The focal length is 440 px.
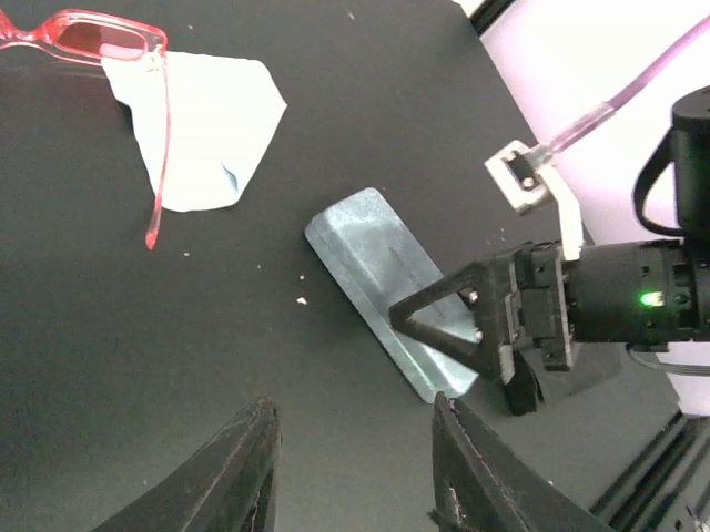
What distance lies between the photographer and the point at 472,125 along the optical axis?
0.56 m

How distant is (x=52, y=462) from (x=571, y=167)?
69.7 cm

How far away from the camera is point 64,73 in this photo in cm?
26.9

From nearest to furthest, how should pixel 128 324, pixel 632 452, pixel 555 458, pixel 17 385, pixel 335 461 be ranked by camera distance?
1. pixel 17 385
2. pixel 128 324
3. pixel 335 461
4. pixel 555 458
5. pixel 632 452

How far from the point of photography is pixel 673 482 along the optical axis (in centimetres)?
44.6

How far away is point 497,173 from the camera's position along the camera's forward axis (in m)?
0.26

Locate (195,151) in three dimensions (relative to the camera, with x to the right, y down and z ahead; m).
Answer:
(-0.110, -0.081, 0.297)

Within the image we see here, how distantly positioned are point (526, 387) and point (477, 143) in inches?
12.62

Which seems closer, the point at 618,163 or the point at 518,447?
the point at 518,447

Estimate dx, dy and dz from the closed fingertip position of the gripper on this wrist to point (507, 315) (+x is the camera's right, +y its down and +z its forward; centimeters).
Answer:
(7.5, -1.0, 12.1)

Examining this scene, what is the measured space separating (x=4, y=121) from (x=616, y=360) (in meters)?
0.52

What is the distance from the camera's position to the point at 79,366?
0.681 feet

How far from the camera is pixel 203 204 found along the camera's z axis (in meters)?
0.28

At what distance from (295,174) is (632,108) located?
0.52 metres

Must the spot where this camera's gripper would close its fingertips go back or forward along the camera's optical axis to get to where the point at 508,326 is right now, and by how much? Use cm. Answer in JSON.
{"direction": "forward", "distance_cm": 12.1}

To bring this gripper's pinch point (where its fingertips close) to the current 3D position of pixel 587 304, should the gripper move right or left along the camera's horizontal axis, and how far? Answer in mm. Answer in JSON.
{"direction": "right", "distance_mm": 123}

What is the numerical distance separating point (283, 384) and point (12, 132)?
20.6cm

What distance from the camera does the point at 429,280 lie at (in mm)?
325

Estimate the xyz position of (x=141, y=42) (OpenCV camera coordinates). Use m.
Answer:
(-0.138, -0.145, 0.277)

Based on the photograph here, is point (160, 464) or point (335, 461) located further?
point (335, 461)

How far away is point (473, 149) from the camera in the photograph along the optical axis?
1.748 feet

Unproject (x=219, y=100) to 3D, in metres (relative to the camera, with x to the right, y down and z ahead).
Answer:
(-0.105, -0.128, 0.330)

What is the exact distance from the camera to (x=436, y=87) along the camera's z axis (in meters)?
0.55

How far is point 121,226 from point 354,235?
0.473ft

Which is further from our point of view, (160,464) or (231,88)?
(231,88)

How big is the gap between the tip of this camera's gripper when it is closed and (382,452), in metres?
0.20

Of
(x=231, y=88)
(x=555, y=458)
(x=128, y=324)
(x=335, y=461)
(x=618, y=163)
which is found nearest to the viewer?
(x=128, y=324)
